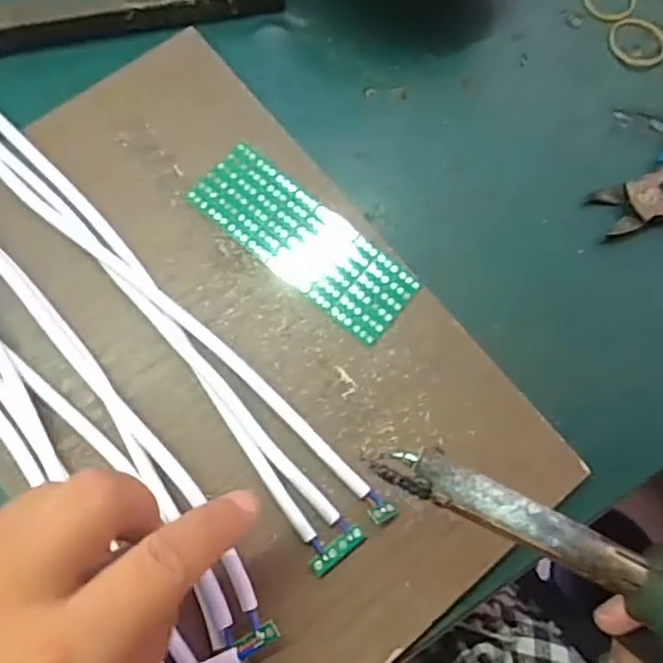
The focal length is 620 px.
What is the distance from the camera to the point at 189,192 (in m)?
0.303

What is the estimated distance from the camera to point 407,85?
1.091 ft

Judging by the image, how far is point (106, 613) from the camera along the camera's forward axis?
0.166 m

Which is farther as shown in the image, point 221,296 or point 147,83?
point 147,83

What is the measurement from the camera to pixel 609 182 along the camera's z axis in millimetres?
319

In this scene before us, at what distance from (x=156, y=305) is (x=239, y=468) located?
0.270ft

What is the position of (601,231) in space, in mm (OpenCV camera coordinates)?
(138, -51, 312)

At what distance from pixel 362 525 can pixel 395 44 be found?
25.0cm

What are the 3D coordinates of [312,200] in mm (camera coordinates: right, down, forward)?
(-9, -64, 304)

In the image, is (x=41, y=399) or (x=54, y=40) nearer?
(x=41, y=399)

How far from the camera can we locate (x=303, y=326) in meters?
0.288

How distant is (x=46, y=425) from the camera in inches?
10.52

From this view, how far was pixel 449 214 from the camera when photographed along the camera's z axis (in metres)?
0.314

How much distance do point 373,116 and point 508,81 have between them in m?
0.078

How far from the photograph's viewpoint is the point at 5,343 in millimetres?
275

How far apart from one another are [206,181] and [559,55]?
0.673 feet

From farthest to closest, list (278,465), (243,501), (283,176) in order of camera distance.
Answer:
(283,176)
(278,465)
(243,501)

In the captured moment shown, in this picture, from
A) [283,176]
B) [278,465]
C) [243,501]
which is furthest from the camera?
[283,176]

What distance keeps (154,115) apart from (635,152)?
0.824 ft

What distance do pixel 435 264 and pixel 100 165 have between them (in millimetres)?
169

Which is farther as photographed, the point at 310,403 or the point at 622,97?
the point at 622,97

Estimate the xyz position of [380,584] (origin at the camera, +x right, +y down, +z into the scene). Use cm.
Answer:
(2.1, 10.7, 25.9)

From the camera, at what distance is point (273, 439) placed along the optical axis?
0.270m
